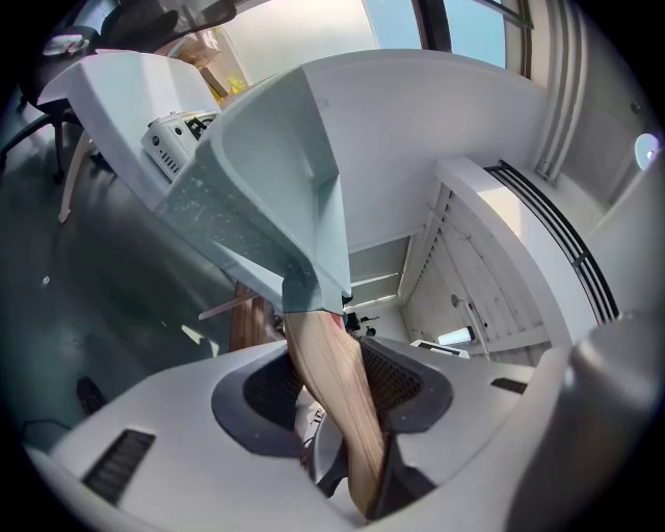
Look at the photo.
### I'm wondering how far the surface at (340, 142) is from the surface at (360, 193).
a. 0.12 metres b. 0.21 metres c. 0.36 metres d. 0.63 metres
d

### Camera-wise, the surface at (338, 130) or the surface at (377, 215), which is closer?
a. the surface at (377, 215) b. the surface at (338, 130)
b

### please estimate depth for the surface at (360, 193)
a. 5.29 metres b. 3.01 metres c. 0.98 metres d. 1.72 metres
d

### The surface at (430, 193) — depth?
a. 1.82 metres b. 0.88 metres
a

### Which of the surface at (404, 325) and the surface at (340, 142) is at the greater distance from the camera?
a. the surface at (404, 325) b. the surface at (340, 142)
a

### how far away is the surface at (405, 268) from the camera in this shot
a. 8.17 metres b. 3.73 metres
b

